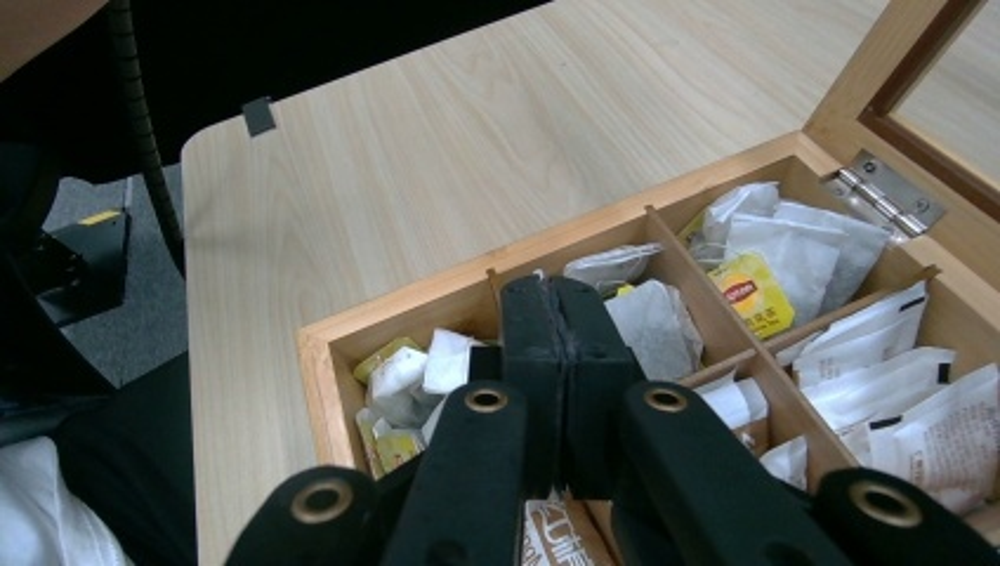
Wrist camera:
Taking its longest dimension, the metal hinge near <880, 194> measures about 0.04m.
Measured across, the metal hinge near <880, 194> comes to 0.02m.
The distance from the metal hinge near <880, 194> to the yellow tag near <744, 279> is 0.06m.
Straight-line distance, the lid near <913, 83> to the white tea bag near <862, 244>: 0.06m.
